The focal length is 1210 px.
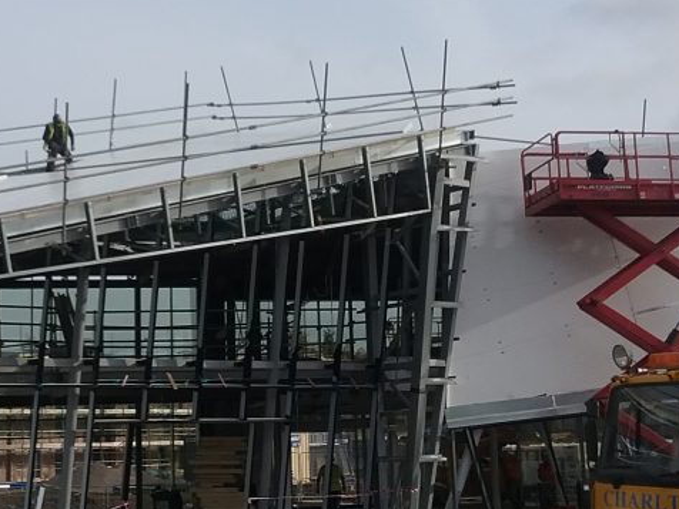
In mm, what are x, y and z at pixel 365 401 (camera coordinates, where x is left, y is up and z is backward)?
(-476, -2687, -22227)

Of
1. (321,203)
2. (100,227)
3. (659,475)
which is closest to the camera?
(659,475)

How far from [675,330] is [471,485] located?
4679mm

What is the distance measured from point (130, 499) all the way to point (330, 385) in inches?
160

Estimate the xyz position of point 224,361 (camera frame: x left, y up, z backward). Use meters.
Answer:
(1.95, -1.81, -20.47)

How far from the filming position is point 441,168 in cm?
2120

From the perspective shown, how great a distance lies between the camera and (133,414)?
20.9m

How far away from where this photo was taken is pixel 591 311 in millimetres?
22580

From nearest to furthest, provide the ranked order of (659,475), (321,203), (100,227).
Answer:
(659,475), (100,227), (321,203)

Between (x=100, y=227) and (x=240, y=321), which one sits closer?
(x=100, y=227)

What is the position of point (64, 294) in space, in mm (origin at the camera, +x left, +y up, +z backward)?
(4516, -658, -19693)

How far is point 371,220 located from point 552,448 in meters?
5.01

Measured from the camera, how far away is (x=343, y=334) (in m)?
22.3

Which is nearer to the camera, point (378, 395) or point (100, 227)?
point (100, 227)

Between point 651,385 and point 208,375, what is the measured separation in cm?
1142

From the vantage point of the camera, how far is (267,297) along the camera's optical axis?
72.6 ft

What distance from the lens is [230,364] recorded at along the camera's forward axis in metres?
20.5

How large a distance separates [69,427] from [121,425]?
2.03 metres

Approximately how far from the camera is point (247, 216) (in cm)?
2042

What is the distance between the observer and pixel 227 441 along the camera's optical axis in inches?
835

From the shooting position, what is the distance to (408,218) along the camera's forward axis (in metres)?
21.8

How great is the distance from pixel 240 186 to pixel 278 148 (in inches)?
85.5

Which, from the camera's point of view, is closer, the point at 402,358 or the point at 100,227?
the point at 100,227
